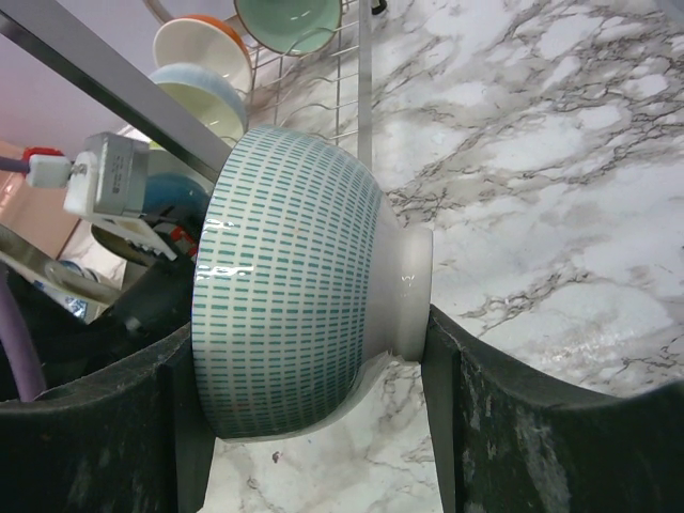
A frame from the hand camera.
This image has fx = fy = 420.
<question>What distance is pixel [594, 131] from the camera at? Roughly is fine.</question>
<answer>35cm</answer>
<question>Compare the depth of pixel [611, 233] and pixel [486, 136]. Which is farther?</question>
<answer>Pixel [486, 136]</answer>
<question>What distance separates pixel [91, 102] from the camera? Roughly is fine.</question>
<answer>68cm</answer>
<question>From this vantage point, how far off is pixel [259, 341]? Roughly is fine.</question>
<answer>10cm</answer>
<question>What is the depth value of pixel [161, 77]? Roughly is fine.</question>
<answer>42cm</answer>
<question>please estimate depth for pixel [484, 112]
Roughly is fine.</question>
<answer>41cm</answer>
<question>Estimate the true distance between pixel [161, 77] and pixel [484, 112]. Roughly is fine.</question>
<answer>32cm</answer>
